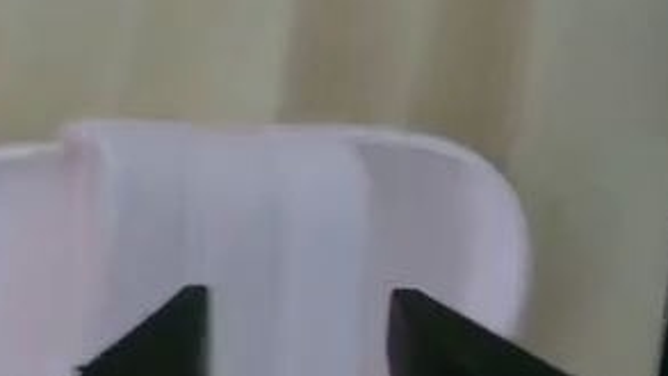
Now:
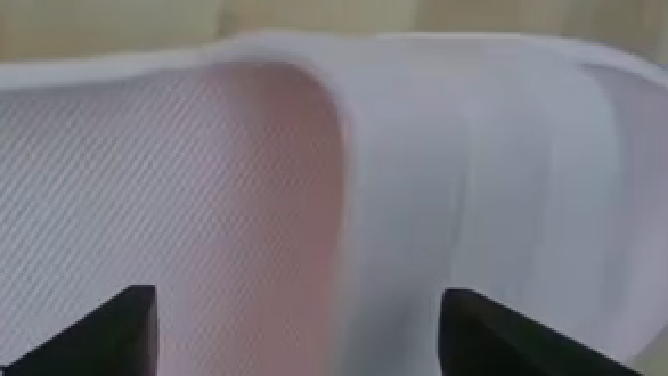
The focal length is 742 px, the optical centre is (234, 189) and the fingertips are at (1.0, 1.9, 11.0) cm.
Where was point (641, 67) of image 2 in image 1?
[432, 143]
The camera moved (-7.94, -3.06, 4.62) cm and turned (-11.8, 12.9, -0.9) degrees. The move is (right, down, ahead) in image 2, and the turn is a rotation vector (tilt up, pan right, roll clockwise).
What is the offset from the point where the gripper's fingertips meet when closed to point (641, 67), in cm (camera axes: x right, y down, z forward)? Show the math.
Match in image 1: (432, 143)
Lens distortion: small
Corrected for the turn = (432, 143) rotated by (11.8, -12.9, 0.9) degrees = (265, -9)
Shift in x = 265 - 641 = -376 px
Pixels from centre = 265 - 234 = 31 px
Depth = (focal length · move right - pixels from centre · move ahead) / shift = (742 · (-7.94) - 31 · 4.62) / (-376) = (-5891.48 - 143.22) / (-376) = -6034.7 / (-376) = 16.0 cm
Right of the camera = (x - centre x) · depth / focal length = (641 - 234) · 16.0 / 742 = 8.8 cm
Down from the camera = (y - centre y) · depth / focal length = (67 - 189) · 16.0 / 742 = -2.6 cm
From the fingertips = (right, down, depth) - fingertips = (8.8, -2.6, 16.0) - (1.0, 1.9, 11.0) = (7.8, -4.5, 5.0) cm
Between the fingers? no
